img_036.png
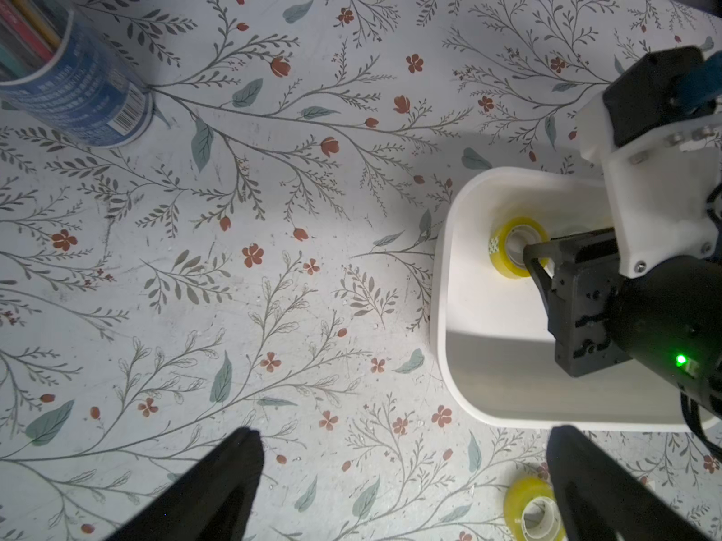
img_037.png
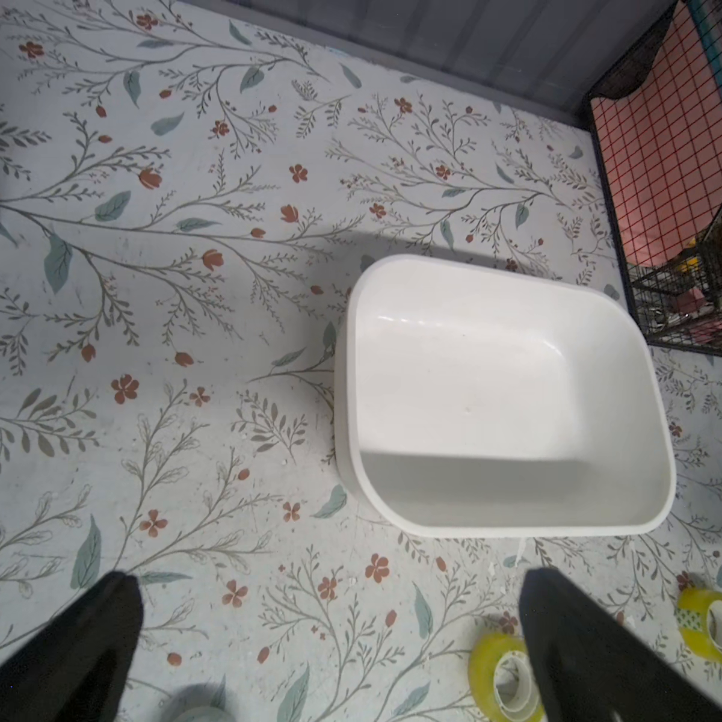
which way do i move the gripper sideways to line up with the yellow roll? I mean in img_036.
right
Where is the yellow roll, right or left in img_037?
right
